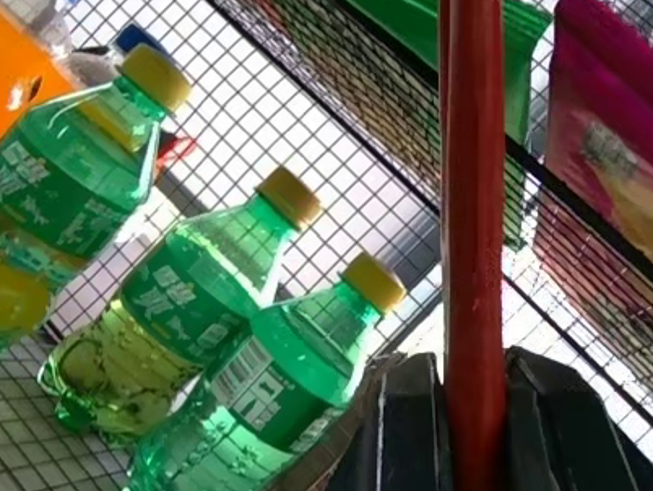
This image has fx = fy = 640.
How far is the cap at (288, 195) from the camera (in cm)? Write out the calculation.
Physical size: about 3.1 cm
Edges: (268, 176), (314, 219)
Apparent size = sqrt((314 - 268)^2 + (219 - 176)^2) = 63 px
Depth = focal length * physical size / apparent size = 640 * 3.1 / 63 = 31.5 cm
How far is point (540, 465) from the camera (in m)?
0.069
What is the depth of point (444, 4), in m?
0.084
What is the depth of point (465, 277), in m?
0.077
